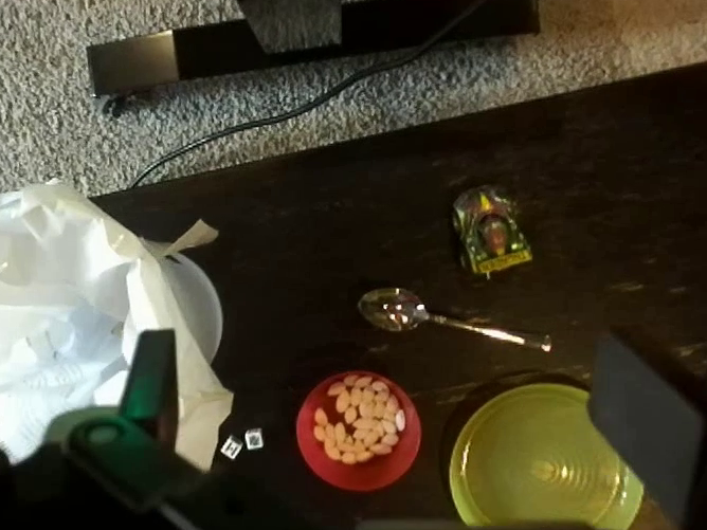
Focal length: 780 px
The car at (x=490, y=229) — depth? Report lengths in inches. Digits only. 30.8
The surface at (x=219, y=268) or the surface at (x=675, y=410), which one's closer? surface at (x=675, y=410)
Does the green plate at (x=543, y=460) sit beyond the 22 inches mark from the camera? yep
